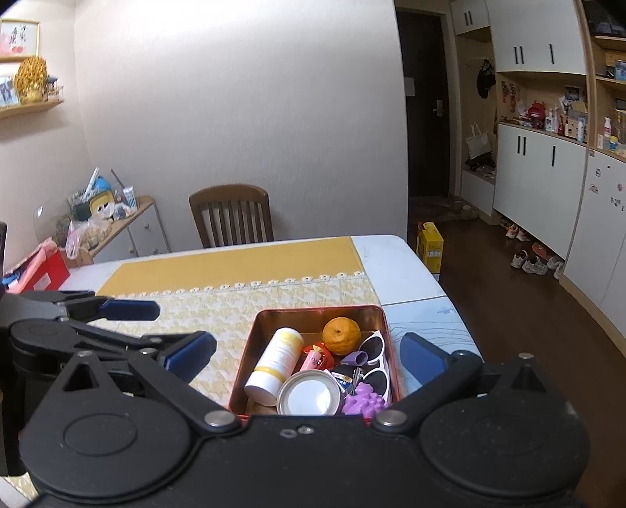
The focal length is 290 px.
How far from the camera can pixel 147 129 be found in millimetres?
1142

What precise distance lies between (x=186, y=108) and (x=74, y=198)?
2.214 ft

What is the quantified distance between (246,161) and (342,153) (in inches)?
17.72

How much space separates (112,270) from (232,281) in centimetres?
43.3

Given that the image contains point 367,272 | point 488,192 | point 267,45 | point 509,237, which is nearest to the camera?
point 367,272

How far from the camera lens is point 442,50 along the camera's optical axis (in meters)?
2.159

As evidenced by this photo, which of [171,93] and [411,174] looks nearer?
[171,93]

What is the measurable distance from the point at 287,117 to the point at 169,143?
577 millimetres

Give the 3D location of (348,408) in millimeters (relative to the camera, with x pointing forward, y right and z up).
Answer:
(279, 44, -149)

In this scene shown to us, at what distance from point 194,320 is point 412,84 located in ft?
9.785

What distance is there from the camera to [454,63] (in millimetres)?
2125

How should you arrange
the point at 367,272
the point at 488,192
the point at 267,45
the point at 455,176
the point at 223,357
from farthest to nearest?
the point at 455,176 > the point at 488,192 > the point at 267,45 > the point at 367,272 > the point at 223,357

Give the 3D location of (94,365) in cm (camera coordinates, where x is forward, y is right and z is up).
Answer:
(6.6, -6.4, -3.0)

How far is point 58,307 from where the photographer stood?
5.81 inches

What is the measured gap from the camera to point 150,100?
1072 mm

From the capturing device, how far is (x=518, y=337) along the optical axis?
1.217 metres

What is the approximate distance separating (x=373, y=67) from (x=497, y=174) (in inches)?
67.01

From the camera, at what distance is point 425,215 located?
2573 mm

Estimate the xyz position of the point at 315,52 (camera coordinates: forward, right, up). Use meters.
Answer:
(1.029, 0.038, 0.946)

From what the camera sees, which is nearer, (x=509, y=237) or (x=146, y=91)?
(x=146, y=91)

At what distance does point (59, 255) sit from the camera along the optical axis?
0.702 m

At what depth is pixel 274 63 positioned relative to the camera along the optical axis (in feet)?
3.443

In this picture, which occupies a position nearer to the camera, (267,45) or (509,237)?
(267,45)
